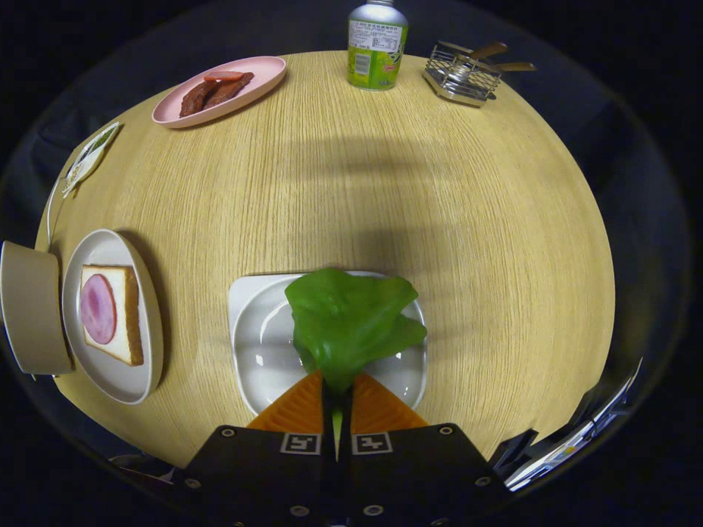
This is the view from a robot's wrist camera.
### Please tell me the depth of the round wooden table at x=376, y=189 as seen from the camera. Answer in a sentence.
The round wooden table at x=376, y=189 sits about 19.5 cm away.

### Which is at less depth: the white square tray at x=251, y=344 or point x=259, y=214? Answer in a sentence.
The nearer one is the white square tray at x=251, y=344.

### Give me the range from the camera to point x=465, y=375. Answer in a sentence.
I'd estimate 16.6 cm.

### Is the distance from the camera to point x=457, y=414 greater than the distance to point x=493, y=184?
Nope.

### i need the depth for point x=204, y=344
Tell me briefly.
Approximately 16.5 cm.

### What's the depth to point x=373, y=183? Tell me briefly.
Around 19.6 cm.

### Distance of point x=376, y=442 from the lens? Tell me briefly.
Roughly 6.0 cm from the viewpoint.

